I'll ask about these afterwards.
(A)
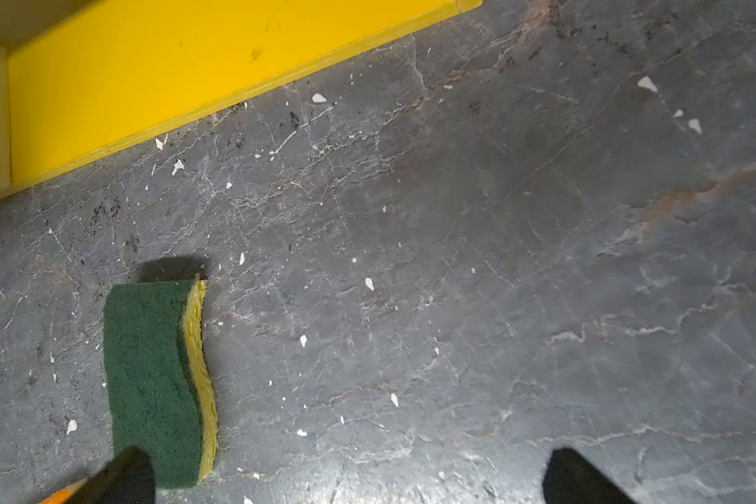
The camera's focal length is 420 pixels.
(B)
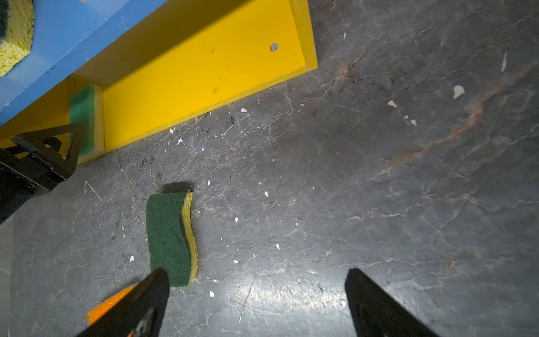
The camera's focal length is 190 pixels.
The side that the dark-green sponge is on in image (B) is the left.
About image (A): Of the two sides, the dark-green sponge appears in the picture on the left.
